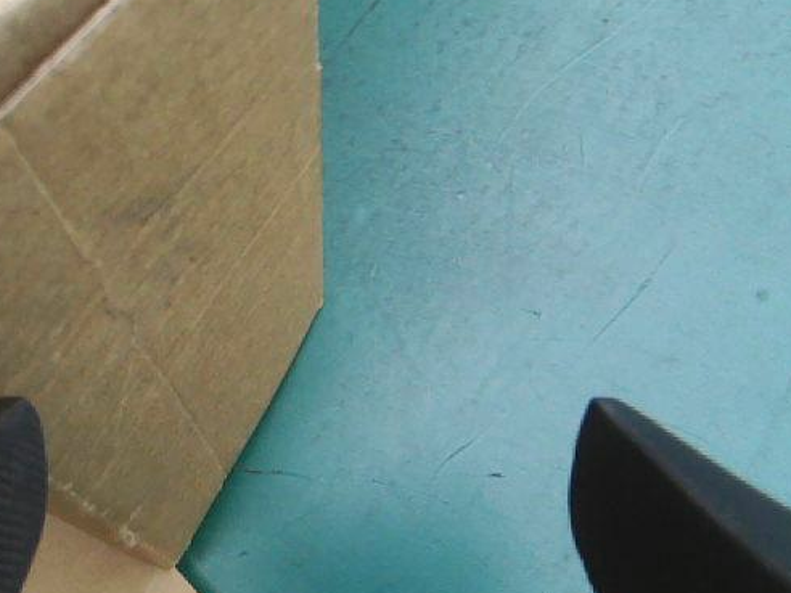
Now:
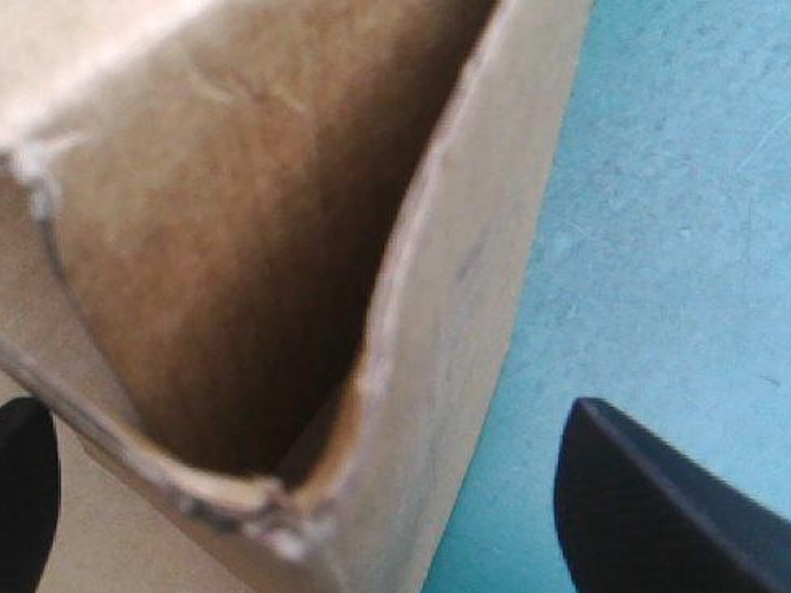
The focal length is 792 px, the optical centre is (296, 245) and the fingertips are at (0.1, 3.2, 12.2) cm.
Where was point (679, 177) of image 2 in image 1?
[453, 150]
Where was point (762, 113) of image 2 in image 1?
[517, 91]
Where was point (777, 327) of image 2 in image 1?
[535, 268]
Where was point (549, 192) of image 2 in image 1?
[348, 169]
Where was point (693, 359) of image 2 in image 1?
[472, 301]
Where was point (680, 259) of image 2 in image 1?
[458, 219]
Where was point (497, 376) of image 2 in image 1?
[306, 329]
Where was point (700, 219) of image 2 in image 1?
[472, 184]
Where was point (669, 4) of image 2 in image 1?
out of view
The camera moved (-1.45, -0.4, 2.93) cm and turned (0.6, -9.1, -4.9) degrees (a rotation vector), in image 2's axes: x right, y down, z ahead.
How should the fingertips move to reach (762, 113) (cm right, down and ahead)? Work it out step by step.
Same point in image 1: (517, 91)
Lens distortion: small
Without the rotation = (517, 91) rotated by (-0.6, 9.1, 4.9) degrees = (673, 117)
Disparity in x = 673 - 762 = -89 px
Pixels from centre = 673 - 296 = 377 px
Depth = (focal length * move right - pixels from centre * move ahead) / disparity = (792 * (-1.45) - 377 * 2.93) / (-89) = (-1148.4 - 1104.61) / (-89) = -2253.01 / (-89) = 25.3 cm
Right of the camera ≈ 14.7 cm
Down from the camera ≈ -4.2 cm
Offset = (right, down, depth) - fingertips = (14.7, -4.2, 25.3) - (0.1, 3.2, 12.2) = (14.6, -7.4, 13.1) cm
Between the fingers? no
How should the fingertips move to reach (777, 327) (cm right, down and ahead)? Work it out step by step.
Same point in image 1: (535, 268)
Lens distortion: small
Without the rotation = (535, 268) rotated by (-0.6, 9.1, 4.9) degrees = (677, 305)
Disparity in x = 677 - 777 = -100 px
Pixels from centre = 677 - 296 = 381 px
Depth = (focal length * move right - pixels from centre * move ahead) / disparity = (792 * (-1.45) - 381 * 2.93) / (-100) = (-1148.4 - 1116.33) / (-100) = -2264.73 / (-100) = 22.6 cm
Right of the camera ≈ 13.5 cm
Down from the camera ≈ 2.3 cm
Offset = (right, down, depth) - fingertips = (13.5, 2.3, 22.6) - (0.1, 3.2, 12.2) = (13.4, -0.9, 10.4) cm
Between the fingers? no
